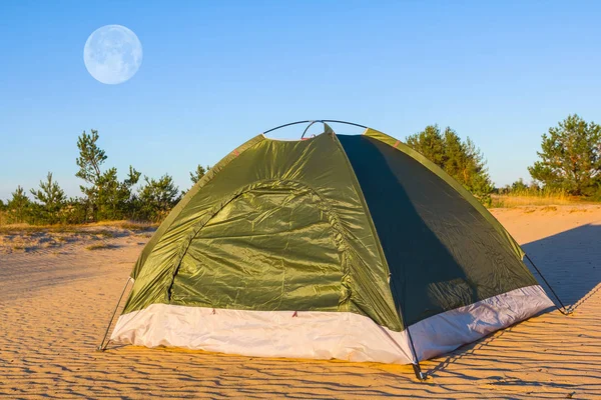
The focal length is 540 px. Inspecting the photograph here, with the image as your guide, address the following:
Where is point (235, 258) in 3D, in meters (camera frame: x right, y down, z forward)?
(-0.81, 0.74, 6.80)

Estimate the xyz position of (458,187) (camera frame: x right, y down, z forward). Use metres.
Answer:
(2.21, -0.18, 7.58)

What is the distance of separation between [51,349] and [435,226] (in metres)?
5.49

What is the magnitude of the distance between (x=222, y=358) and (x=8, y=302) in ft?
25.4

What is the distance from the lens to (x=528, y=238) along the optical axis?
19469mm

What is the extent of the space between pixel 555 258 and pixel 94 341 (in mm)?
11420

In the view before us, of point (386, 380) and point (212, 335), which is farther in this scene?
point (212, 335)

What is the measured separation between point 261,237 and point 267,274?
473 mm

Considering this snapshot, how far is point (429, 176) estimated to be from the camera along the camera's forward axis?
24.6 ft

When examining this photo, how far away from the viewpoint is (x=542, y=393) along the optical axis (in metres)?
4.64

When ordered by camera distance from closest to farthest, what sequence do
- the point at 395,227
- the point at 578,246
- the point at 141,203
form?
the point at 395,227 → the point at 578,246 → the point at 141,203

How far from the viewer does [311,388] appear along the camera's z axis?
5105 mm

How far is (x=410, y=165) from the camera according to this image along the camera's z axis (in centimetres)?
741

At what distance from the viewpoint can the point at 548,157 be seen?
116 feet

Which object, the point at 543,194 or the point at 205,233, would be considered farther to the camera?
the point at 543,194

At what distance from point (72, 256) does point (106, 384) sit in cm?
1529

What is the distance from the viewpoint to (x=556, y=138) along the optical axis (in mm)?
35125

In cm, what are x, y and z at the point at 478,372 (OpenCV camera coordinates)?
(176, 171, 536)

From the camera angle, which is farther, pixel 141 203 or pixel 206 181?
pixel 141 203

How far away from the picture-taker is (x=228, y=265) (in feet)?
22.4

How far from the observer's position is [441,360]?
580 cm

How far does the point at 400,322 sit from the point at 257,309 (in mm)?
1770

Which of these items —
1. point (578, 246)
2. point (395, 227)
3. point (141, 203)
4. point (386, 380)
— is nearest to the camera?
point (386, 380)
